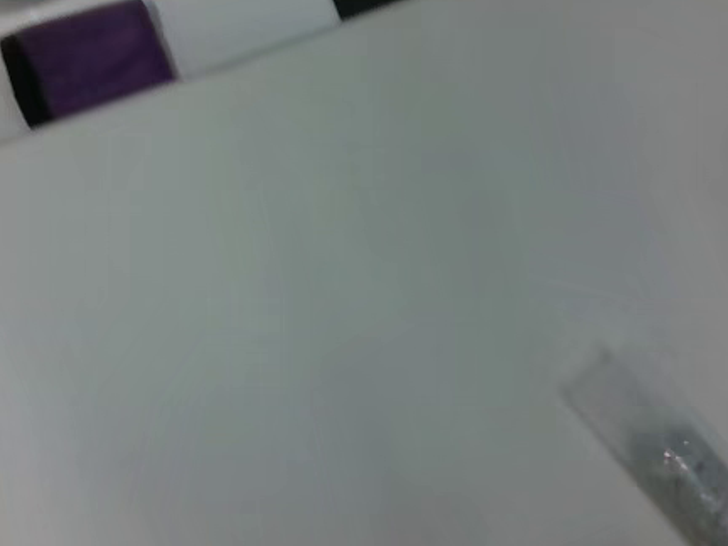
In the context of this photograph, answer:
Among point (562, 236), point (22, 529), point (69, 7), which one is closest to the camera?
point (22, 529)

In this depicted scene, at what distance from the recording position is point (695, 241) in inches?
8.72

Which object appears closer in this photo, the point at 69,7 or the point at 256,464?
the point at 256,464

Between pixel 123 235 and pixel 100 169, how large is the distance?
14 mm

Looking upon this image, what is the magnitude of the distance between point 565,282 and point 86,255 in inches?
3.85

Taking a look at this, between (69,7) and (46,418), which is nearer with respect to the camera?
(46,418)

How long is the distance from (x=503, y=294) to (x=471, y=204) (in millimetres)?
20

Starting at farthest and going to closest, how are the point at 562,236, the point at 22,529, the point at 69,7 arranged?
the point at 69,7
the point at 562,236
the point at 22,529

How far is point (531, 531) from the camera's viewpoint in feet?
0.683

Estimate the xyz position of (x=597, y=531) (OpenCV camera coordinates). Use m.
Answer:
(0.047, 0.053, 0.211)

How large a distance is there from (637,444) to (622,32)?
8.8 cm

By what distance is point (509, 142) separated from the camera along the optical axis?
8.50 inches

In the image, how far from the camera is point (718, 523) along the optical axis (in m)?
0.205

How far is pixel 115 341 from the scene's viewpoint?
0.196 m

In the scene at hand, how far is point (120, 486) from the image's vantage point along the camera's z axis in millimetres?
193

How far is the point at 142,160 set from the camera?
0.201 meters

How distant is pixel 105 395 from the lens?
0.639 feet

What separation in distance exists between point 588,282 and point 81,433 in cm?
10.7

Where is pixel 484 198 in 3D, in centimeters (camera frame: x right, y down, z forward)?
(2.5, -1.6, 21.4)

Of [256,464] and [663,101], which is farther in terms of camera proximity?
[663,101]

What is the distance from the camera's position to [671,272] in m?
0.220

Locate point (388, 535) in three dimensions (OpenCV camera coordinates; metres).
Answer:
(0.005, 0.052, 0.202)
